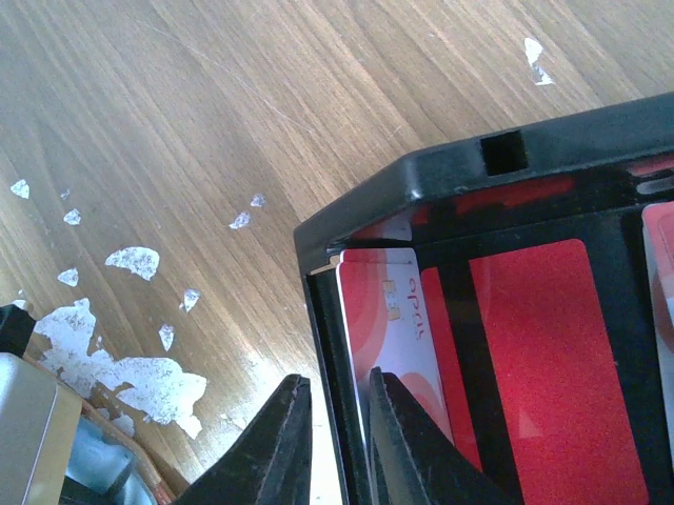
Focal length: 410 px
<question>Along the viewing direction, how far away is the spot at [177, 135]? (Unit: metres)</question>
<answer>0.175</answer>
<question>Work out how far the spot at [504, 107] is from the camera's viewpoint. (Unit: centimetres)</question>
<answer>14.4</answer>
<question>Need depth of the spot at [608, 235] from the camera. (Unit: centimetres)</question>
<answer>12.9</answer>
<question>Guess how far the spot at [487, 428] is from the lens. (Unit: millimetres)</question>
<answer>138</answer>
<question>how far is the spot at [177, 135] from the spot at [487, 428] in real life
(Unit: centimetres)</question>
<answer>16.6</answer>
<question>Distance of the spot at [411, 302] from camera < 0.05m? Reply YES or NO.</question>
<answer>NO</answer>
